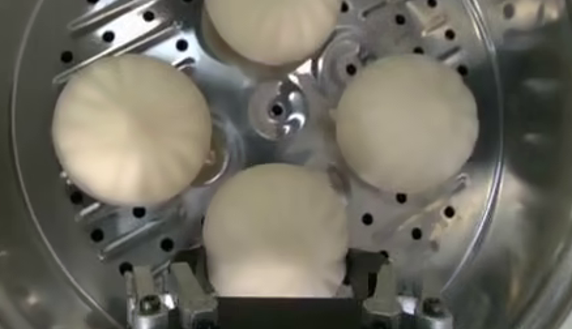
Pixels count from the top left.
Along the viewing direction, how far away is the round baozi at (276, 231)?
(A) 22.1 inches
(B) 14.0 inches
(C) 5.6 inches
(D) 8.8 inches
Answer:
D
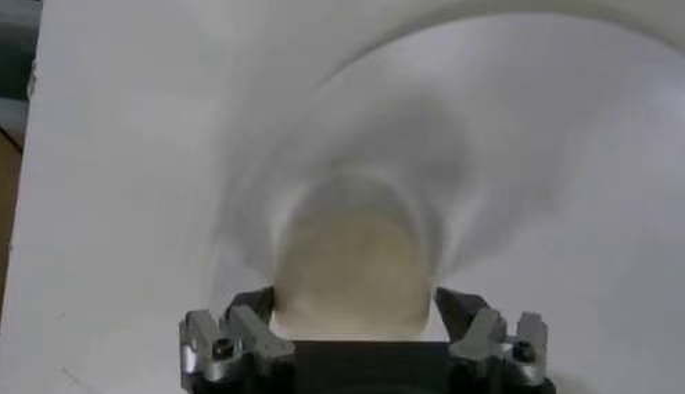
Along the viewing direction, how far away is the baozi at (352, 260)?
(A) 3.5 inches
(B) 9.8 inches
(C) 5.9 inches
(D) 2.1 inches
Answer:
B
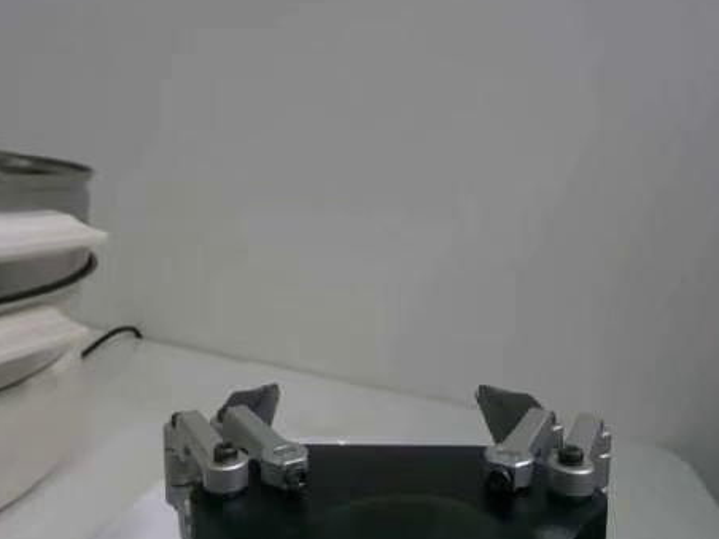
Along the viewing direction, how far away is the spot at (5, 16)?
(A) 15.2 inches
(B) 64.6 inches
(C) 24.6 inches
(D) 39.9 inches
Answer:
C
